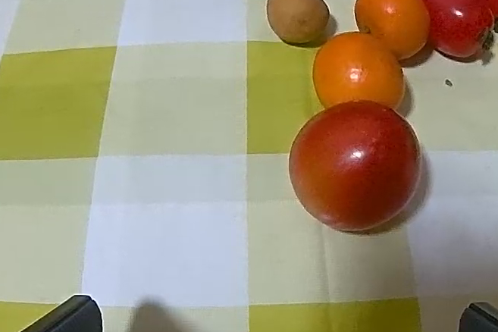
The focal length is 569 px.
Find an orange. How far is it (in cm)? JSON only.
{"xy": [358, 72], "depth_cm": 20.0}
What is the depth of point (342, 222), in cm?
17.9
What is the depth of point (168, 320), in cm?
18.0
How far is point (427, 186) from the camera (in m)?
0.21
